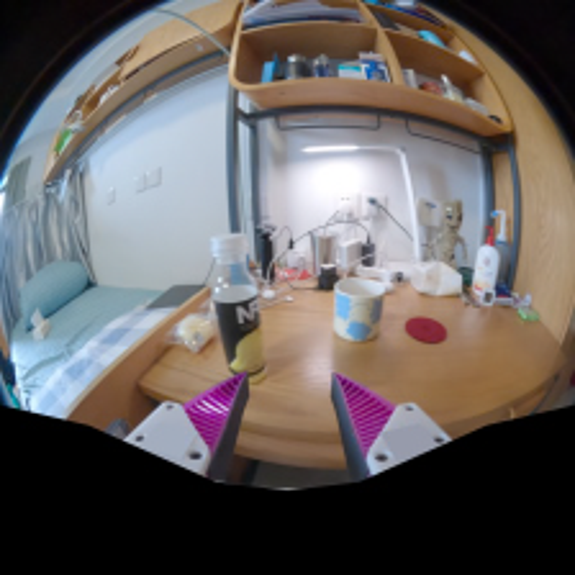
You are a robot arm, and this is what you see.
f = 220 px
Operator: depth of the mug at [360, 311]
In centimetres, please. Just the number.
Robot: 35.3
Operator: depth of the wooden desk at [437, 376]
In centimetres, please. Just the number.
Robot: 26.7
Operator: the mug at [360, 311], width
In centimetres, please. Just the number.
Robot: 8.0
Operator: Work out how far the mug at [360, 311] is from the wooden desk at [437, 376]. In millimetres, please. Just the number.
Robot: 171
